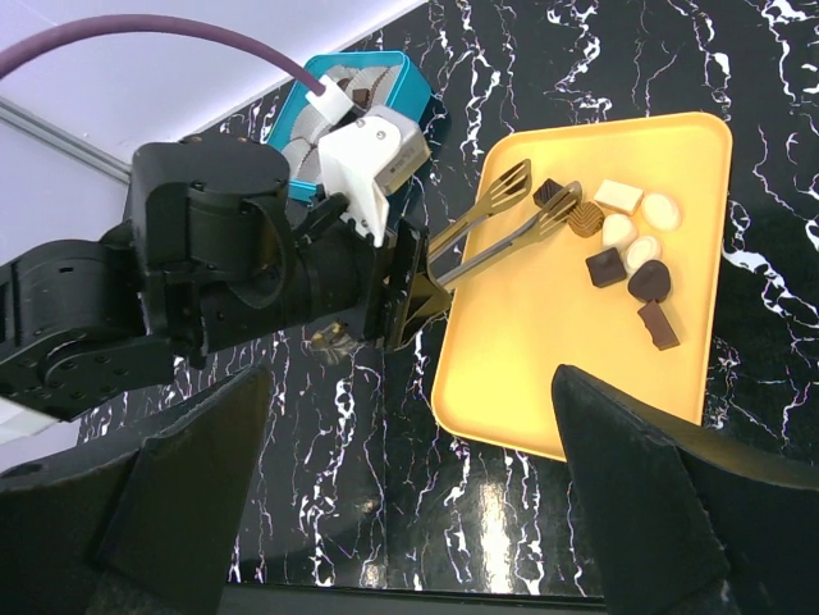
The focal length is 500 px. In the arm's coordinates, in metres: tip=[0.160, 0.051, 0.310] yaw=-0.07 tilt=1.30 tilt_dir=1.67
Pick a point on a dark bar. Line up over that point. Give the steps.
Dark bar: pixel (659, 324)
Where the gripper would land: (616, 459)
Error right in the image ≈ 0.049 m
Error up in the image ≈ 0.095 m
Image right, in the arm's axes = (cos(yaw), sin(yaw)) = (cos(-0.07), sin(-0.07)) = (0.998, -0.070)
Image up, in the arm's axes = (-sin(yaw), cos(yaw)) = (0.070, 0.998)
Move = error right × image right + error up × image up = 0.049 × (0.998, -0.070) + 0.095 × (0.070, 0.998) = (0.056, 0.091) m
Target = tip + move = (0.160, 0.051) + (0.056, 0.091) = (0.216, 0.142) m
Distance to move = √(0.056² + 0.091²) = 0.107 m
Lined up already (within 0.02 m)? 0.107 ≥ 0.02, so no
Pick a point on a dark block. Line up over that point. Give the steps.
Dark block: pixel (550, 192)
Where the gripper would land: (616, 459)
Error right in the image ≈ -0.019 m
Error up in the image ≈ 0.239 m
Image right, in the arm's axes = (cos(yaw), sin(yaw)) = (cos(-0.07), sin(-0.07)) = (0.998, -0.070)
Image up, in the arm's axes = (-sin(yaw), cos(yaw)) = (0.070, 0.998)
Move = error right × image right + error up × image up = -0.019 × (0.998, -0.070) + 0.239 × (0.070, 0.998) = (-0.002, 0.240) m
Target = tip + move = (0.160, 0.051) + (-0.002, 0.240) = (0.158, 0.291) m
Distance to move = √((-0.002)² + 0.240²) = 0.240 m
Lined up already (within 0.02 m)? 0.240 ≥ 0.02, so no
